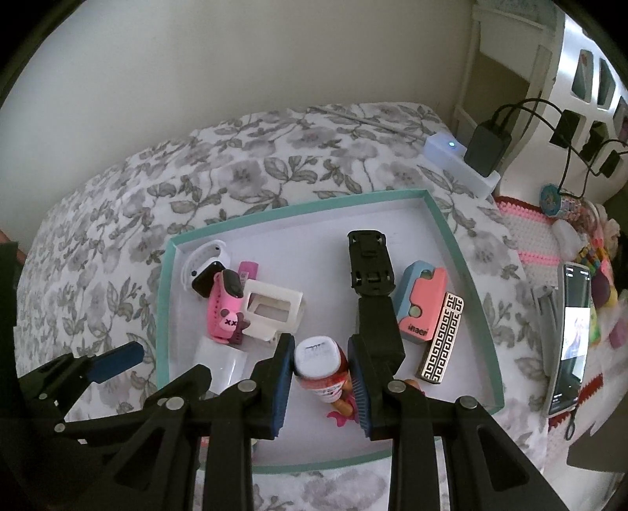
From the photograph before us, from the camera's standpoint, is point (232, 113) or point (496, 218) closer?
point (496, 218)

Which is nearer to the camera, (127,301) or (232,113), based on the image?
(127,301)

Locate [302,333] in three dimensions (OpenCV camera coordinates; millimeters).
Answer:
(-14, 49, 205)

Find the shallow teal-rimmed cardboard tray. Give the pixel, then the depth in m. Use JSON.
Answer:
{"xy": [448, 232], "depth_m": 0.210}

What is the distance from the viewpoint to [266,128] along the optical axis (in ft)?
1.153

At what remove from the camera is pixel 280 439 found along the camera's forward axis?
0.547ft

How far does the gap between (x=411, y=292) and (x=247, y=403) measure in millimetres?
161

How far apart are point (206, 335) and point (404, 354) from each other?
177 mm

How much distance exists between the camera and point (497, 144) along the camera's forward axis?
0.622 ft

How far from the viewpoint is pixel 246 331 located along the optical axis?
7.07 inches

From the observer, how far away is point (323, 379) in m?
0.099

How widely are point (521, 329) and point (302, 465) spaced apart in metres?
0.250

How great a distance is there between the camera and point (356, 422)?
0.168m

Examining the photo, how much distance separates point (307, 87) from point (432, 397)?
1.734 feet

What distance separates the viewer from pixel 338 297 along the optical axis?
0.709 feet

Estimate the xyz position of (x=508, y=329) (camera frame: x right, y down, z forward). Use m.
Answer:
(0.196, 0.055, 0.188)

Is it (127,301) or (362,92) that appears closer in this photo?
(127,301)

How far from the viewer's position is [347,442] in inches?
6.37

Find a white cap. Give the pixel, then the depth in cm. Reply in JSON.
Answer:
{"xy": [322, 372], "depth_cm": 9.9}
